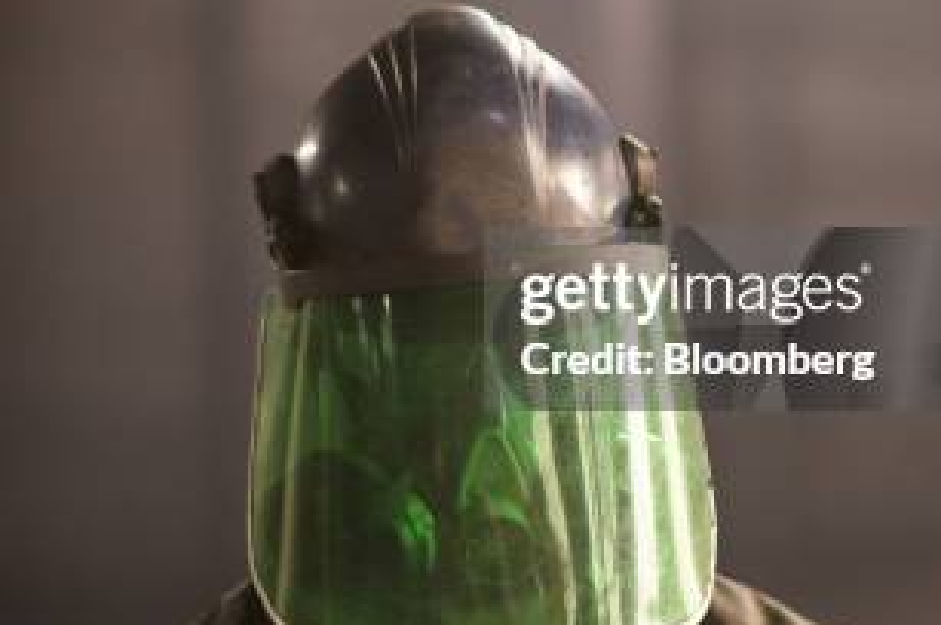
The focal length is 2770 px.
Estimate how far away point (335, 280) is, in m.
1.641
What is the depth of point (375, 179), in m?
1.646
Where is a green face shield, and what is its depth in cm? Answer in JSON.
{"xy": [470, 488], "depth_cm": 161.1}
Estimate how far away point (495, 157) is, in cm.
164.6
